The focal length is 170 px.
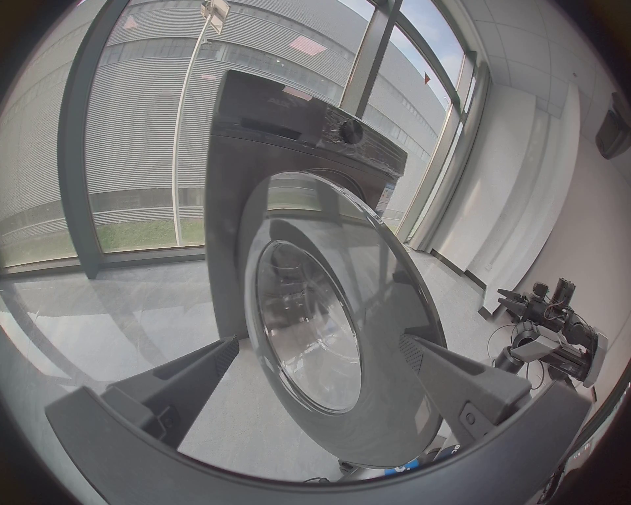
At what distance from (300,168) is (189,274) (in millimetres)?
882

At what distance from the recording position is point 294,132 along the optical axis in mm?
292

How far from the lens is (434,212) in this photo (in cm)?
190.5

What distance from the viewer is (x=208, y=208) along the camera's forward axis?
302 mm

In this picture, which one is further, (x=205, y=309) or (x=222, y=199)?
(x=205, y=309)

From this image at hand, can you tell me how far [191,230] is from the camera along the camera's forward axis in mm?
870

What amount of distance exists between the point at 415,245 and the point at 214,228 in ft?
8.008

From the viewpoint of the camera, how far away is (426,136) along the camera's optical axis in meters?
1.380

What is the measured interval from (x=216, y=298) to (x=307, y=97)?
0.544m

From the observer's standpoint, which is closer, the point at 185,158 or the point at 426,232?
the point at 185,158

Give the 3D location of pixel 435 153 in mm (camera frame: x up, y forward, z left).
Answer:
(1173, 1590, -1426)

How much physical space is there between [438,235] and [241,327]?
2.689 m

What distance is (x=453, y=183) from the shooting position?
1691mm

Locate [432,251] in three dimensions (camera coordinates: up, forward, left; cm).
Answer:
(1.0, 231.8, -180.4)

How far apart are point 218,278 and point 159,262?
0.772 m

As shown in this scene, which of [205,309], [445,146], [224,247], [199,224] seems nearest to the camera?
[224,247]

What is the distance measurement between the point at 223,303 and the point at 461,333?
162.7 centimetres

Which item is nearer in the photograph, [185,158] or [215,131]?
[215,131]

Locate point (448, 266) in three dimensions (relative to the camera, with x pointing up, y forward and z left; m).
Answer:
(-0.217, 2.147, -1.995)

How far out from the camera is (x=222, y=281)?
420 millimetres

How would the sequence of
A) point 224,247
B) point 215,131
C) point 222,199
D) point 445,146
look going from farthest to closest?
point 445,146
point 224,247
point 222,199
point 215,131

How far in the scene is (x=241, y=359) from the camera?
567 mm

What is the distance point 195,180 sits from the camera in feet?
2.443
